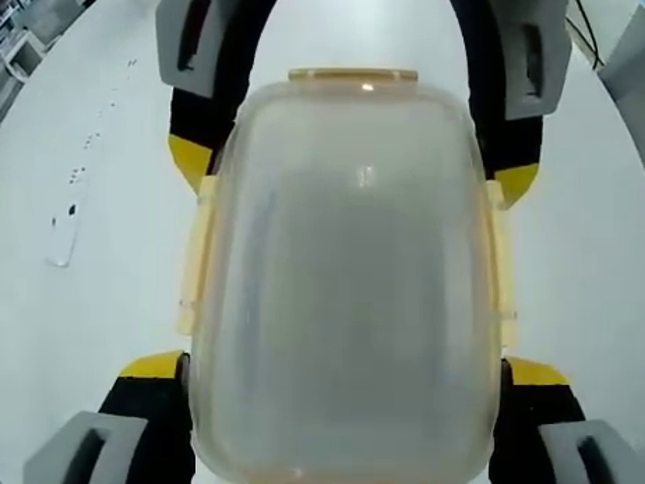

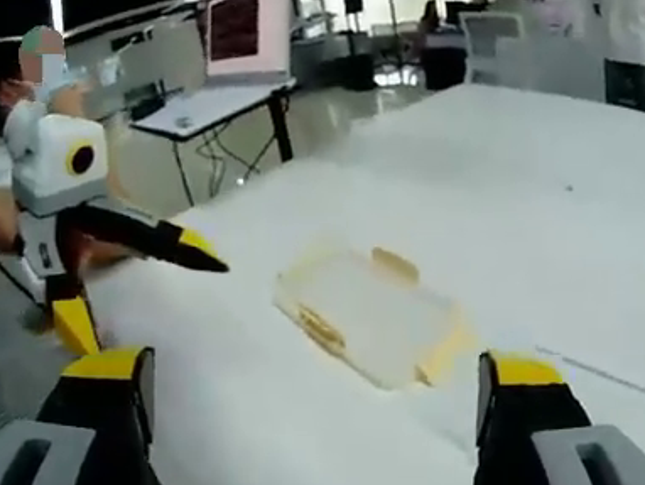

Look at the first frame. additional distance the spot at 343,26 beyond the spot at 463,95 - 40 mm.
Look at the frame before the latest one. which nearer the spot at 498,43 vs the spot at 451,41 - The spot at 498,43.
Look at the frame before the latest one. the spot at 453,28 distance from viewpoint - 228 mm.
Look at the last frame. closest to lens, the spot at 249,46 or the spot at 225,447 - The spot at 225,447.
